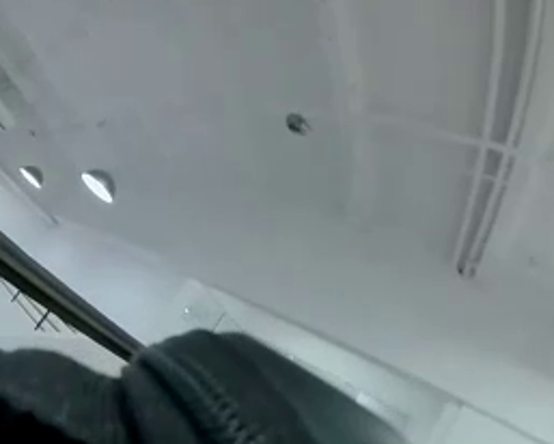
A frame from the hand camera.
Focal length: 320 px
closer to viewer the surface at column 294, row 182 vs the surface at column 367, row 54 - The surface at column 367, row 54
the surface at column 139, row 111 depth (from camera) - 4.33 m
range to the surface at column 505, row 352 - 2.60 m
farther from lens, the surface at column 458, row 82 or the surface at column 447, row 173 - The surface at column 447, row 173
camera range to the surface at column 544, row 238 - 2.55 m
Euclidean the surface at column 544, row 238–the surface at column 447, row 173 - 1.04 m
